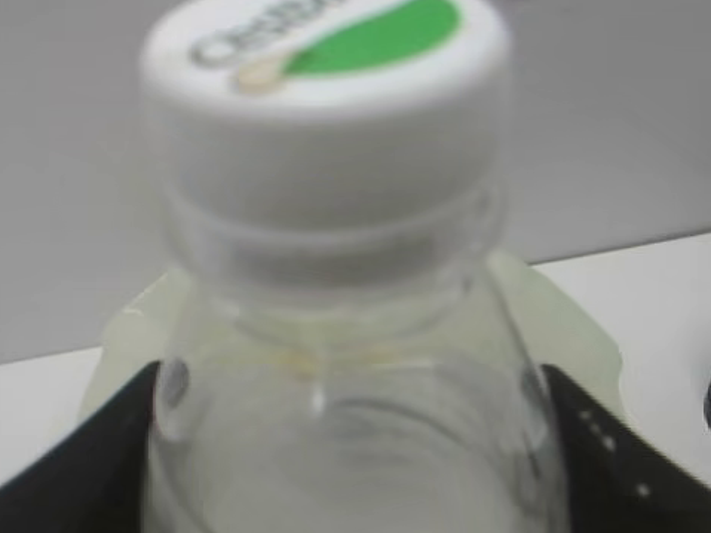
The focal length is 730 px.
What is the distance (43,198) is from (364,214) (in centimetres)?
14.9

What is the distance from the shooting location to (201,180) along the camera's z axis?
339 millimetres

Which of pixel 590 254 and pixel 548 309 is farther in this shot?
pixel 590 254

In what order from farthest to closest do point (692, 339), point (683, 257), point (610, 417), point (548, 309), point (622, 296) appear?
point (683, 257), point (622, 296), point (692, 339), point (548, 309), point (610, 417)

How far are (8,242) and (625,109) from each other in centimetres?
33.6

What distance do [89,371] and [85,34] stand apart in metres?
0.165

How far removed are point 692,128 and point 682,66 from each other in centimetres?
4.5

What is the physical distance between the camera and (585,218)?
1.492 feet

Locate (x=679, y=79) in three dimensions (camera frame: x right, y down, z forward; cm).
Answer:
(18.5, -10.7, 42.1)

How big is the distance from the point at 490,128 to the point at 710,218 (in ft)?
0.645

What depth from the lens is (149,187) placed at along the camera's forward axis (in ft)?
1.142

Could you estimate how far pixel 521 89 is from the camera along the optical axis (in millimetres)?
391

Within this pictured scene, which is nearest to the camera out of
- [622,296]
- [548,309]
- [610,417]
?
[610,417]

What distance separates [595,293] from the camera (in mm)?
427

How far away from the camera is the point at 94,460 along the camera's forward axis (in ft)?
0.286

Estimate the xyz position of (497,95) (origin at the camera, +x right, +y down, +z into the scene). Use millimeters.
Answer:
(75, -90, 382)

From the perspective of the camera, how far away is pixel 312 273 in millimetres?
341

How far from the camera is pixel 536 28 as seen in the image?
1.225 feet

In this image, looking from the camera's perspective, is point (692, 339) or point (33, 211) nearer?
point (33, 211)

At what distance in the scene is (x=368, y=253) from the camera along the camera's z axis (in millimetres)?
349

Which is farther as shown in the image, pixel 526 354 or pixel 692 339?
pixel 692 339

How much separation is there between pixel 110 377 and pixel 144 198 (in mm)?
99

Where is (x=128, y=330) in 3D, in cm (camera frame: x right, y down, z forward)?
(-9.7, 2.7, 31.3)
